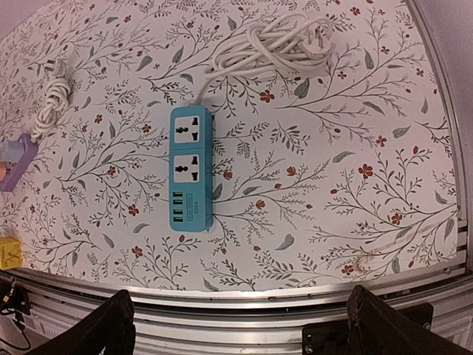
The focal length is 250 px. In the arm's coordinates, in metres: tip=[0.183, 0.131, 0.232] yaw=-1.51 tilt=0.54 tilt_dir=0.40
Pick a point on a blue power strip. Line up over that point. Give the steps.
Blue power strip: at (191, 206)
Spot straight below the gripper: (274, 229)
Offset right in the image ≈ -0.098 m
Offset up in the image ≈ 0.032 m
Image right, in the arm's axes = (cos(yaw), sin(yaw)) = (cos(-1.51), sin(-1.51)) = (0.061, -0.998)
Image up, in the arm's axes = (-sin(yaw), cos(yaw)) = (0.998, 0.061)
Move = offset right · image right + offset up · image up = -0.098 · (0.061, -0.998) + 0.032 · (0.998, 0.061) = (0.026, 0.100) m
Goal = tip + move = (0.183, 0.131) + (0.026, 0.100) = (0.209, 0.231) m
Length of the move = √(0.026² + 0.100²) = 0.103 m
Lined up to begin with (within 0.02 m)? 0.103 ≥ 0.02, so no
